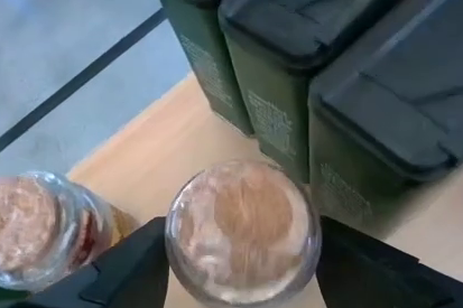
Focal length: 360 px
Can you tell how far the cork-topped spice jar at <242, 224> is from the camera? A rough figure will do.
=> Depth: 9 cm.
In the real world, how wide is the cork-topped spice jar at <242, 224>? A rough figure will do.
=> About 4 cm.
